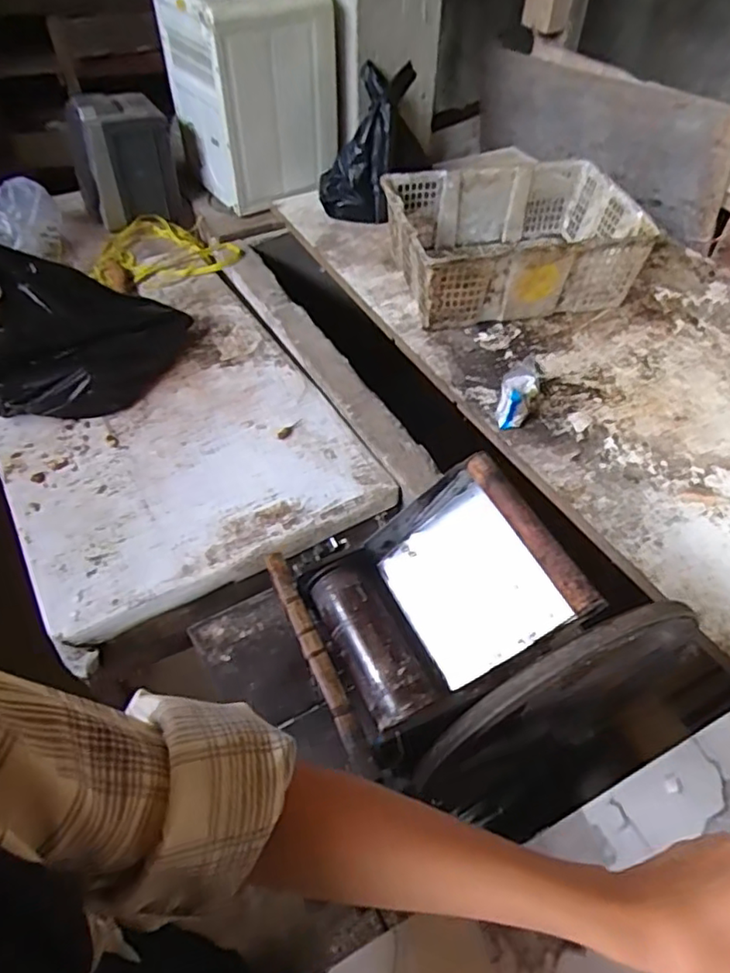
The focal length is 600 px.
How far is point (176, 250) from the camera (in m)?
1.407
